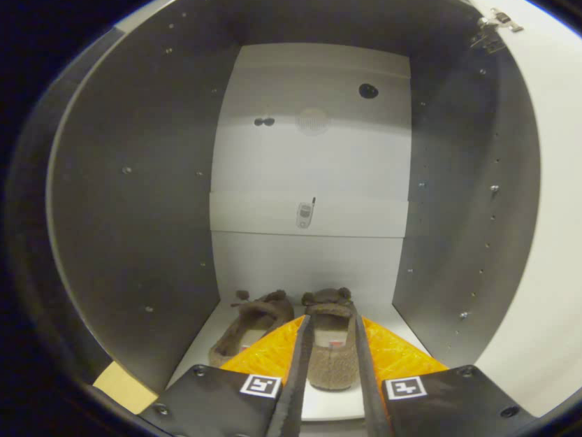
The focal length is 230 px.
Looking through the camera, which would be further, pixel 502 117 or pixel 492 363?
pixel 502 117

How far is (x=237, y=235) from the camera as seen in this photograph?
0.380 m

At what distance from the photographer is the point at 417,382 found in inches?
2.08

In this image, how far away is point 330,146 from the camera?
357mm

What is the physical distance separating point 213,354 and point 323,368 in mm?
110

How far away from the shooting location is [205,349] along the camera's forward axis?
245 millimetres

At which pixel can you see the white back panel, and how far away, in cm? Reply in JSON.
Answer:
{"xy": [311, 163], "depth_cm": 36.1}

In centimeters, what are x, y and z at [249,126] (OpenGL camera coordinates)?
(-7.9, 17.8, -36.0)

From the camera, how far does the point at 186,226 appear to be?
0.982 feet

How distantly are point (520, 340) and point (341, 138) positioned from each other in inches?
15.46

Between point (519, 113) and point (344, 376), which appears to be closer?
point (519, 113)

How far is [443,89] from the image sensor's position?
0.223 metres

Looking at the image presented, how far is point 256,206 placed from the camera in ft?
1.218

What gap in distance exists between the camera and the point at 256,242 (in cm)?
38.1

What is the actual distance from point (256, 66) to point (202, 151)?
21.9 cm

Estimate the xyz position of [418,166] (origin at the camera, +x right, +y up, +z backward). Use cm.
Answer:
(20.1, 10.1, -32.2)

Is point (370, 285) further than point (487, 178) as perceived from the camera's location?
Yes

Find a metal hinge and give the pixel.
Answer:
[493,29]

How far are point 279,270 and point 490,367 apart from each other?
1.143ft
